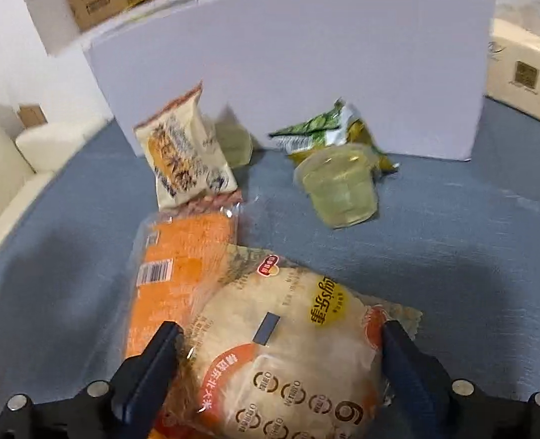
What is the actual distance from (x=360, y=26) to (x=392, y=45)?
0.020 metres

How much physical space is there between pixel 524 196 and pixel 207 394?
0.684ft

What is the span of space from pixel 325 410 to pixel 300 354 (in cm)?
2.0

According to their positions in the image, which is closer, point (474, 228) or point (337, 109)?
point (474, 228)

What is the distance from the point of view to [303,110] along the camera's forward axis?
7.50 inches

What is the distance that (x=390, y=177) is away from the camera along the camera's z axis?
7.07 inches

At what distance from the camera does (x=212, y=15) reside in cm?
15.1

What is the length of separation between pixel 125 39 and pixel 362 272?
0.701ft

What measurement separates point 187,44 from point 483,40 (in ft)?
0.574

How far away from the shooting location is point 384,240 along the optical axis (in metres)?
0.151

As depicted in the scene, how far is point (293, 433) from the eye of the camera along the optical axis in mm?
76

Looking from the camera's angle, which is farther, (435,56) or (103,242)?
(103,242)

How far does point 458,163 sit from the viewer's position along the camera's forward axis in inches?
7.00

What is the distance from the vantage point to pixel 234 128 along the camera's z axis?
0.704 ft

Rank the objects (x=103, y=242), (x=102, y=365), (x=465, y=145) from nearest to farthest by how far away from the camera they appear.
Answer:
(x=102, y=365) < (x=465, y=145) < (x=103, y=242)

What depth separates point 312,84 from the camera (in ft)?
0.571

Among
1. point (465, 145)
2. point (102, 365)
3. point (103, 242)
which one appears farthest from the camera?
point (103, 242)

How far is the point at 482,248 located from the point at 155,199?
212 mm

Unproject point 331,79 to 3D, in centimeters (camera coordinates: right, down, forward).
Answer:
(3.6, -8.4, 16.8)

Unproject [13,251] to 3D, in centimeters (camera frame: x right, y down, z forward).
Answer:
(-25.0, 2.4, 22.1)

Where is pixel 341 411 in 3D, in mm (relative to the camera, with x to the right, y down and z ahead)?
(22, 59, 80)

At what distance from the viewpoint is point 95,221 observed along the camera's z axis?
213 mm
